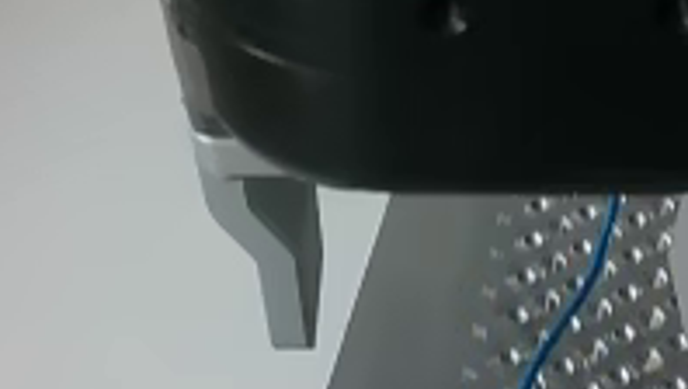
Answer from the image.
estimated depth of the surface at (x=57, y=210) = 45.8 cm
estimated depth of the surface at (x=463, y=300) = 39.9 cm
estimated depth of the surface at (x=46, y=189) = 46.9 cm
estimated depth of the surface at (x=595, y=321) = 38.8 cm
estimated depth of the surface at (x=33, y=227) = 45.0 cm
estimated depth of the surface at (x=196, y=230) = 44.3 cm
